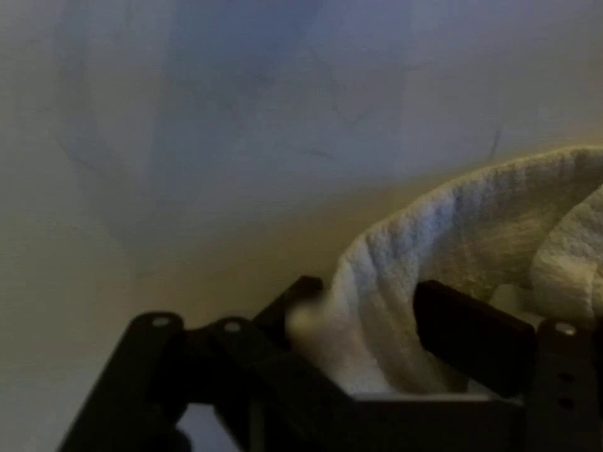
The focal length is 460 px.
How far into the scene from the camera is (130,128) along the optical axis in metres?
0.146

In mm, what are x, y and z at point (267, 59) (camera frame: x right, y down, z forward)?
(-11, -51, 143)

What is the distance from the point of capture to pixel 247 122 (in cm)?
14.7

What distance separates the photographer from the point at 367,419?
0.261 ft

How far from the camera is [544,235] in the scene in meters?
0.143

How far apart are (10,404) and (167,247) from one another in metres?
0.087

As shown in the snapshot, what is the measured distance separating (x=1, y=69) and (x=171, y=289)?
0.088m

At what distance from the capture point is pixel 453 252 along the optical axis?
0.146 meters

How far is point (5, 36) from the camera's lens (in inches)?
5.46

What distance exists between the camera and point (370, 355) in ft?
0.472

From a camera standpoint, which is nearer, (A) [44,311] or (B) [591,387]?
(B) [591,387]

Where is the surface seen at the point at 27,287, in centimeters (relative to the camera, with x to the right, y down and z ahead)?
(-9.6, 2.1, 15.7)

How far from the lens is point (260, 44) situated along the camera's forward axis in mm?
142

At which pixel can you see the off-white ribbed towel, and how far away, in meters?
(472, 251), 0.146 meters

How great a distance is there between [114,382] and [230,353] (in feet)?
0.087

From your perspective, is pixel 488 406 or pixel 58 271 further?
pixel 58 271

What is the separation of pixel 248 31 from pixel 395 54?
0.150 feet
